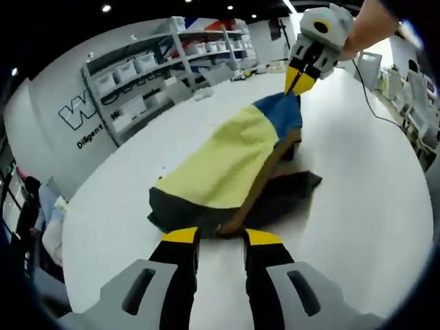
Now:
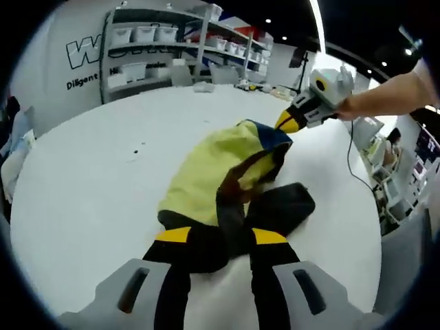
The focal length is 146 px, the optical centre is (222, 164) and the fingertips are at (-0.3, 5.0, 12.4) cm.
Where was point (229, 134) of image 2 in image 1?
[229, 124]
